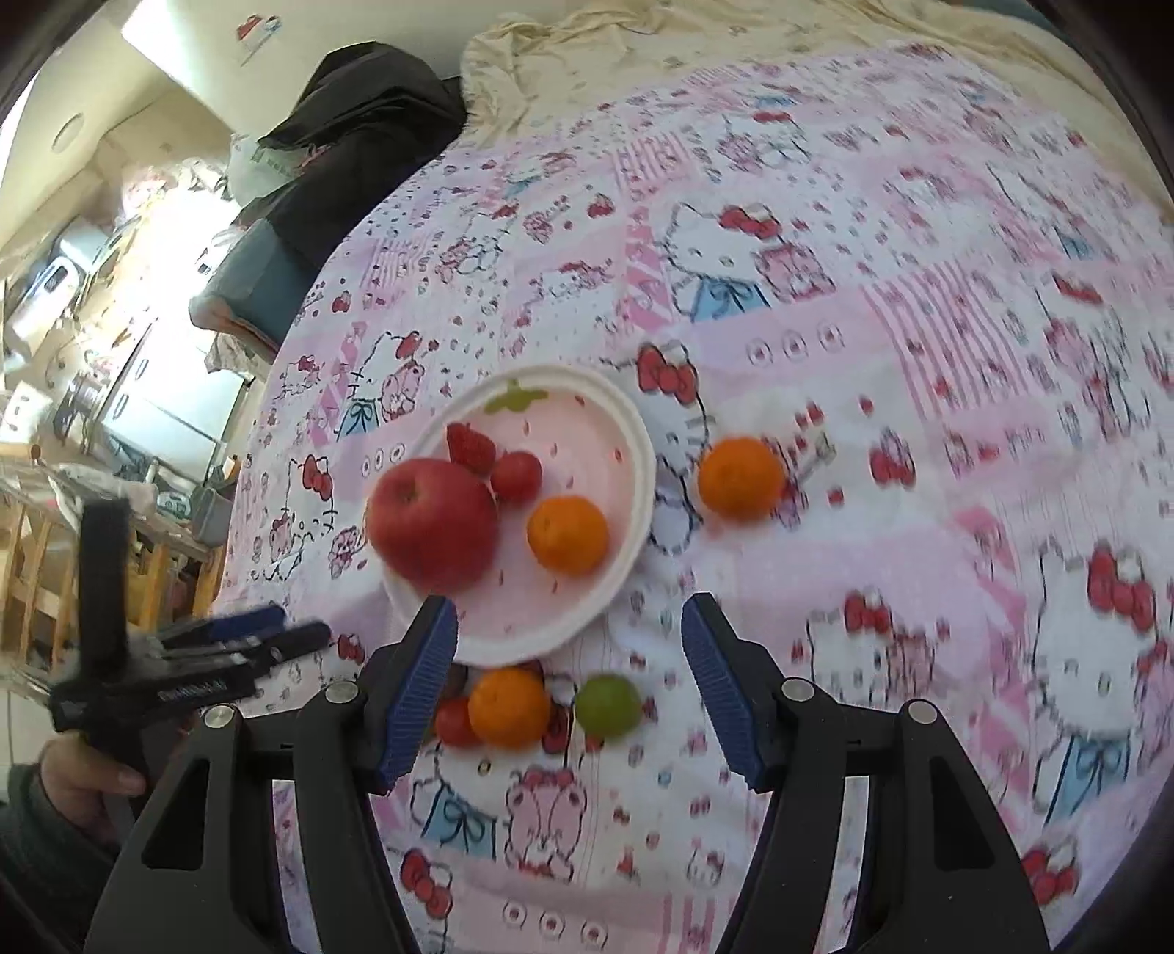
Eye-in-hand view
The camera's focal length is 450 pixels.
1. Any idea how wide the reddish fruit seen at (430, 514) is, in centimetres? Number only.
8.5
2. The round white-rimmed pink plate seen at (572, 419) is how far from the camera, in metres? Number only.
0.294
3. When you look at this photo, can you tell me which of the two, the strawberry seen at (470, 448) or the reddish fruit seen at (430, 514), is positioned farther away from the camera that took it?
strawberry
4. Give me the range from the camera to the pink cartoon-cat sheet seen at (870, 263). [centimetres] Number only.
21.9
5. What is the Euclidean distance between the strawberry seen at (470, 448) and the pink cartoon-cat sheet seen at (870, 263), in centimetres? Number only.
29.8
